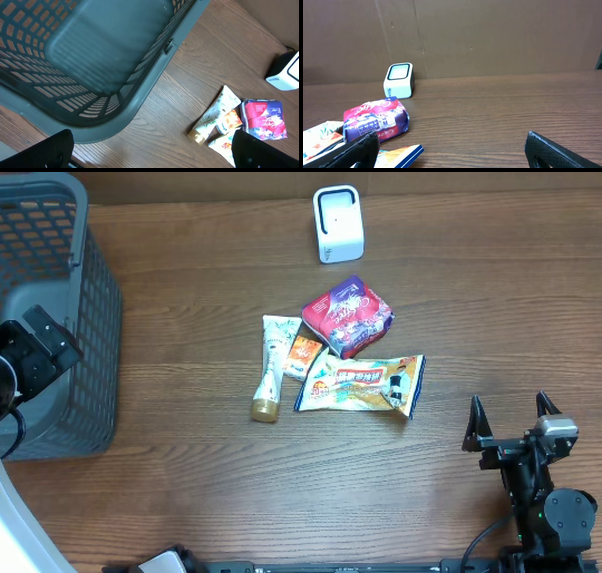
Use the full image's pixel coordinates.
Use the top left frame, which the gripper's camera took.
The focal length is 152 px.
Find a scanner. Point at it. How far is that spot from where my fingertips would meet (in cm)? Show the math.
Where the fingertips would meet: pixel (148, 138), depth: about 9.5 cm
Scanner: pixel (286, 72), depth: about 48.6 cm
Ahead = object depth - fingertip depth = 48.6 - 9.5 = 39.1 cm
Right of the fingertips: about 44.2 cm
Down from the fingertips: about -7.2 cm
Straight-line distance = sqrt(ahead^2 + right^2 + down^2) = sqrt(39.1^2 + 44.2^2 + (-7.2)^2) = 59.4 cm
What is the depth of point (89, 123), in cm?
18.0
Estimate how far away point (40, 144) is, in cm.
6.9
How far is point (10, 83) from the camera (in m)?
0.175
